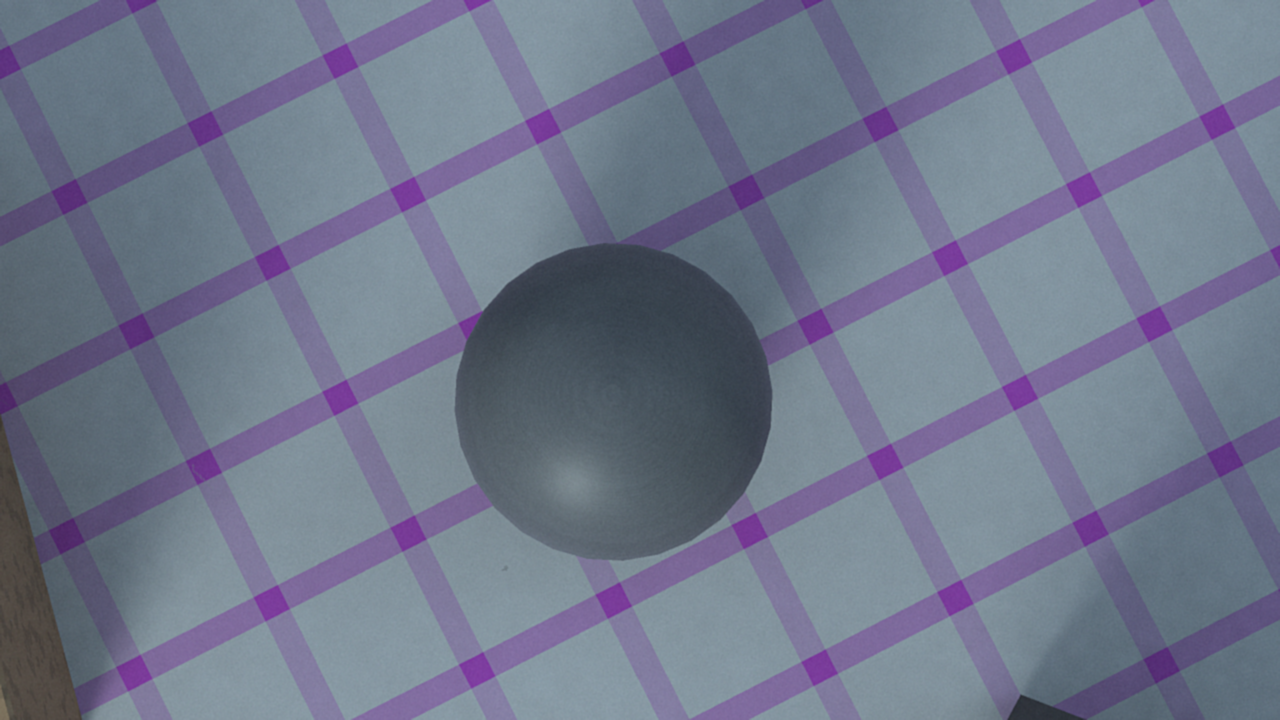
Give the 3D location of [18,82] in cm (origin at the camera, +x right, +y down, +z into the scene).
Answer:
(-11.9, -5.3, 49.7)

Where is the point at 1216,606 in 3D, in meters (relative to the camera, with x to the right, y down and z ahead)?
(0.109, 0.047, 0.491)

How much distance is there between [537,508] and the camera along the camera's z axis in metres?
0.446

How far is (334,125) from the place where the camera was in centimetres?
49.6

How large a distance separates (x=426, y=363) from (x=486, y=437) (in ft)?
0.164

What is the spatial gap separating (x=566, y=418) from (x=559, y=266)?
30 mm

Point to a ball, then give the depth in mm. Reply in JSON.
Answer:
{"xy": [613, 401], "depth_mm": 436}

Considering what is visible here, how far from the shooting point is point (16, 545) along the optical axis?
1.555ft

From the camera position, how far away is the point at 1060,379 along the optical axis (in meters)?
0.493

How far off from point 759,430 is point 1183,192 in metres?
0.103

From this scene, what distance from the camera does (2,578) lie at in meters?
0.457

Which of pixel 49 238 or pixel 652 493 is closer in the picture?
pixel 652 493

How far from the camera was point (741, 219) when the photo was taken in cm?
49.5

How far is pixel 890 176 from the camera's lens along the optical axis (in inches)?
19.53

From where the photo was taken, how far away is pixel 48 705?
0.464m

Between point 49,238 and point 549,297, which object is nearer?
point 549,297

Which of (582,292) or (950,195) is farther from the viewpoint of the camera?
(950,195)

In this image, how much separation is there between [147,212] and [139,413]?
38 mm
